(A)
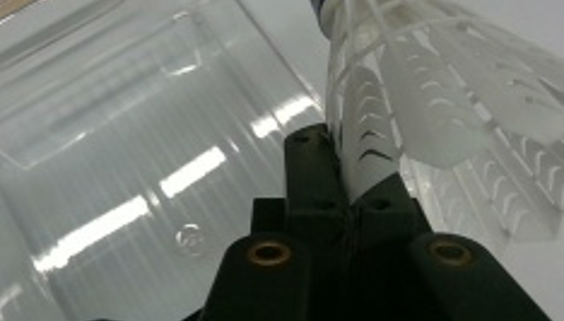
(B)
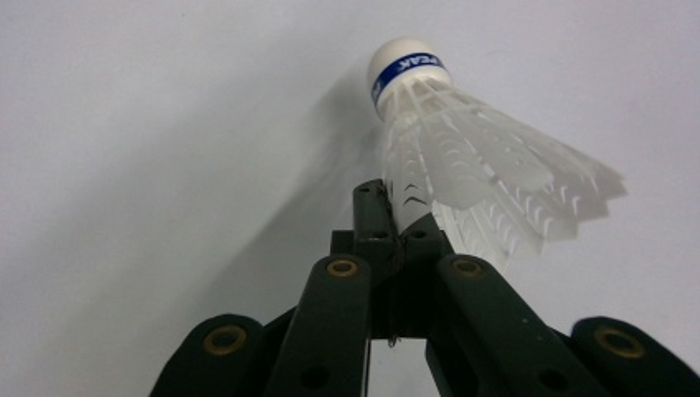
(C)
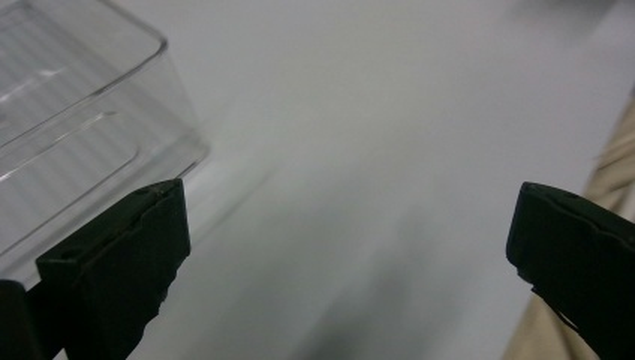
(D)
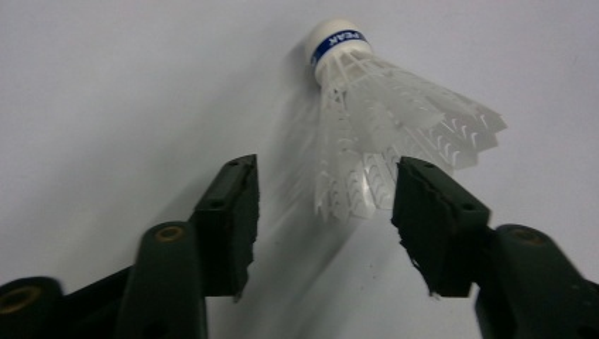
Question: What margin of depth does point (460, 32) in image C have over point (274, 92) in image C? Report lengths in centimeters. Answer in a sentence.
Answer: The distance from the camera to point (460, 32) in image C minus the distance to point (274, 92) in image C comes out to 4 cm.

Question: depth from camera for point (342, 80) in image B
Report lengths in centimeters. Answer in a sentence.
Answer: Seen from the camera, point (342, 80) in image B lies at a depth of 15 cm.

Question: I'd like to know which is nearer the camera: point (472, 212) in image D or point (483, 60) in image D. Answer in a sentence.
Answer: Of point (483, 60) in image D and point (472, 212) in image D, the one nearer the lens is point (472, 212) in image D.

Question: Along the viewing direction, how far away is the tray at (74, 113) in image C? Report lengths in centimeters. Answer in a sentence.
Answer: From where the picture was taken, the tray at (74, 113) in image C is about 22 cm away.

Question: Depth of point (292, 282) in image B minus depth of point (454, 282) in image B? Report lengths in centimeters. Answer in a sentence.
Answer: Along the optical axis, point (292, 282) in image B is offset behind point (454, 282) in image B by 6 cm.

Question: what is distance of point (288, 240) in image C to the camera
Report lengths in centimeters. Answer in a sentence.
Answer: From where the picture was taken, point (288, 240) in image C is about 18 cm away.

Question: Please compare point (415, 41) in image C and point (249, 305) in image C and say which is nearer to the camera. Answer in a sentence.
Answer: Of point (415, 41) in image C and point (249, 305) in image C, the camera is closer to point (249, 305) in image C.

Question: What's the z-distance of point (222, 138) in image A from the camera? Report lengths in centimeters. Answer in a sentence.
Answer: The depth of point (222, 138) in image A is 30 cm.

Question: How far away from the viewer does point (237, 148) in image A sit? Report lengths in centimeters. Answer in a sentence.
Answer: The depth of point (237, 148) in image A is 29 cm.

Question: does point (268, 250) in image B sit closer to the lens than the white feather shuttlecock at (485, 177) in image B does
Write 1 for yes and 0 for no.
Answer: 0

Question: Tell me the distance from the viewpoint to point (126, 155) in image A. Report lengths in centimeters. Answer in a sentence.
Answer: The estimated depth of point (126, 155) in image A from the camera is 29 cm.

